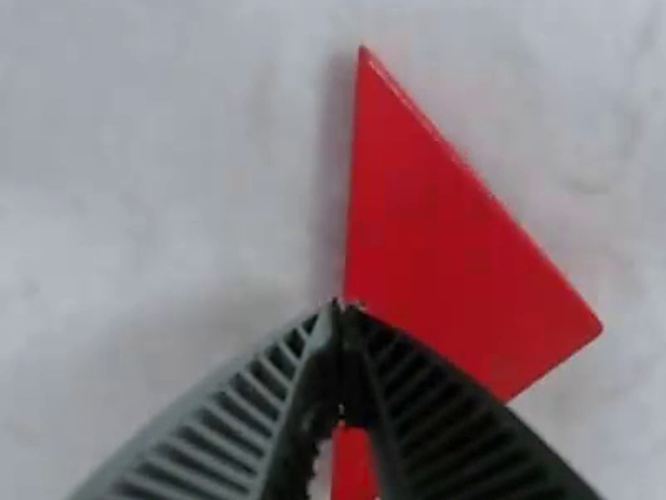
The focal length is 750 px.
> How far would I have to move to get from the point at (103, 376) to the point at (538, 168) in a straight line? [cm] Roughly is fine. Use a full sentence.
Taking depth into account, the point at (103, 376) and the point at (538, 168) are 9 cm apart.
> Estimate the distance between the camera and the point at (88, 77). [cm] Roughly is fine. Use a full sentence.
From the lens, the point at (88, 77) is about 13 cm away.
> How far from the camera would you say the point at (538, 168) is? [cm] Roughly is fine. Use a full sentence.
The point at (538, 168) appears at a camera distance of 13 cm.
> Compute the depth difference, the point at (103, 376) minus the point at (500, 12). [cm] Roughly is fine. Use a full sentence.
The offset in depth of the point at (103, 376) relative to the point at (500, 12) is 3 cm.
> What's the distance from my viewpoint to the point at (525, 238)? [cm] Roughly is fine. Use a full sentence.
Looking through the camera, the point at (525, 238) is about 13 cm away.
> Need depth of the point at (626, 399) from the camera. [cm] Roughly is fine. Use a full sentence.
The camera is separated from the point at (626, 399) by 15 cm.
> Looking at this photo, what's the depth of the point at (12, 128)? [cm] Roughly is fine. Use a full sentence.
Looking through the camera, the point at (12, 128) is about 13 cm away.
